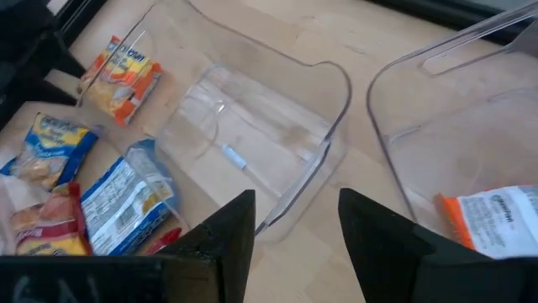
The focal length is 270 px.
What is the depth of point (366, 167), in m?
0.263
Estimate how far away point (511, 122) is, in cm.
22.9
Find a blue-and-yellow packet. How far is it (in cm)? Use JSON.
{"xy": [59, 141], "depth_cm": 40.1}
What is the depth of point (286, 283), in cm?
25.6
